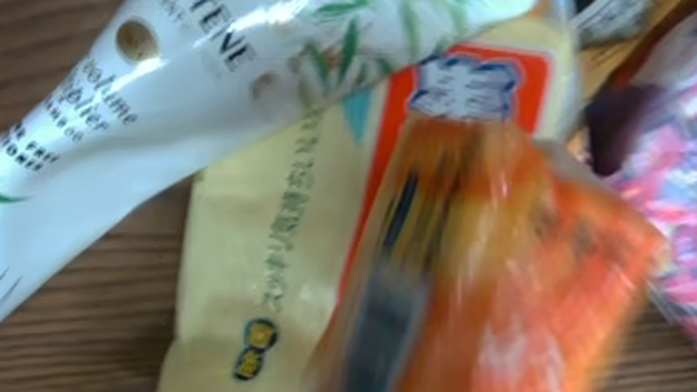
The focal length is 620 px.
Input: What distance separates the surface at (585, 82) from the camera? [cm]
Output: 15.9 centimetres
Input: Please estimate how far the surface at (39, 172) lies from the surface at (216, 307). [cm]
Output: 5.8 centimetres
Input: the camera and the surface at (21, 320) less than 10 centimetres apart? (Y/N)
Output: N
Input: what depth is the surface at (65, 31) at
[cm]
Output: 19.1 centimetres
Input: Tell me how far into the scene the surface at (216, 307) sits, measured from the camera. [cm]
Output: 17.4 centimetres
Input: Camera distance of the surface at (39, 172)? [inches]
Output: 5.6 inches
